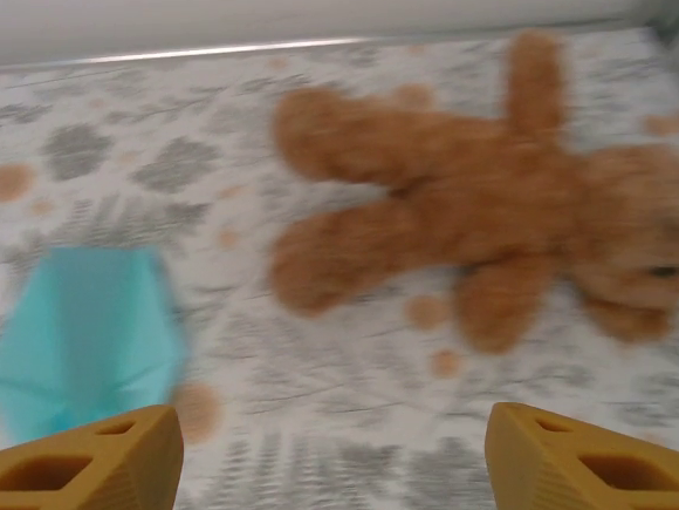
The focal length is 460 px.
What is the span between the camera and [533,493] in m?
0.07

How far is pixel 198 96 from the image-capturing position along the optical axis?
425 millimetres

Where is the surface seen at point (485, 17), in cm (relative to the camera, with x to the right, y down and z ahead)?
(15.9, -26.0, 50.7)

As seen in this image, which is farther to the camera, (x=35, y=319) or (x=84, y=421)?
(x=35, y=319)

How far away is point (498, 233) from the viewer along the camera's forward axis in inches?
11.94

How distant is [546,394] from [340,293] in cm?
16.0

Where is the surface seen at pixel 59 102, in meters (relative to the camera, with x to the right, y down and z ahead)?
(-0.256, -0.139, 0.415)

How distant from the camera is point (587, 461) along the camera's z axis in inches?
2.79

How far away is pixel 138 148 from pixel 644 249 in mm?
387

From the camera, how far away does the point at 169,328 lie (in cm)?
30.7

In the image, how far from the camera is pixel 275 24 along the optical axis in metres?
0.48

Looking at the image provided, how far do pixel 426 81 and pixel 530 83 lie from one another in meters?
0.16

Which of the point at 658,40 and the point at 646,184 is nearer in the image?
the point at 646,184

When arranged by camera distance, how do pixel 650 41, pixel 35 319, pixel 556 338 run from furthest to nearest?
pixel 650 41 → pixel 556 338 → pixel 35 319

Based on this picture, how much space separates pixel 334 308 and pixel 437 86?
0.813 feet

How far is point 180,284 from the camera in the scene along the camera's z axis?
340mm

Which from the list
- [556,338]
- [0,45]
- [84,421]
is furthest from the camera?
[0,45]

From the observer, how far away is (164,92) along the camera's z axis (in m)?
0.43

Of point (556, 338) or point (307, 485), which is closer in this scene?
point (307, 485)

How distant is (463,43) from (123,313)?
1.336 feet

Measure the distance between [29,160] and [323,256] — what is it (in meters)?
0.29

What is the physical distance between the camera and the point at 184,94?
42.6 centimetres

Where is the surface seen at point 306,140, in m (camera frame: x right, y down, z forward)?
(-0.020, -0.070, 0.281)
